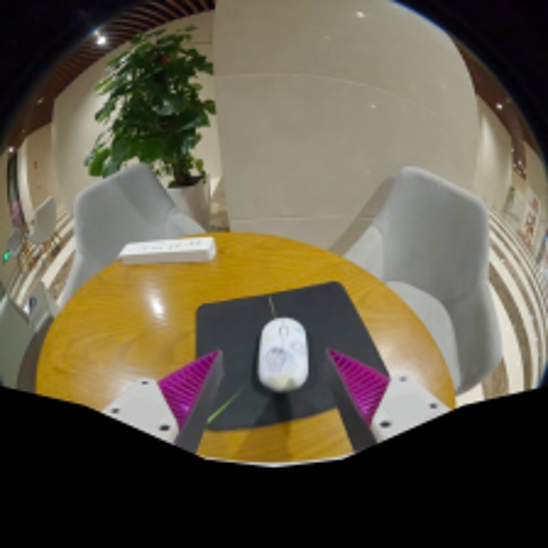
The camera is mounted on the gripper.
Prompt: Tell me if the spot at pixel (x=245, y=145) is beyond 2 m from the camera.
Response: No

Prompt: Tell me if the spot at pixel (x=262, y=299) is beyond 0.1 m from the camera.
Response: Yes

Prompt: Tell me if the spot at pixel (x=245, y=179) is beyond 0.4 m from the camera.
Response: Yes

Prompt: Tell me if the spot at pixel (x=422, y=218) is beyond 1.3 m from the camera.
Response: No

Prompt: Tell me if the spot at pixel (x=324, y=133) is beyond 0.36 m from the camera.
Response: Yes

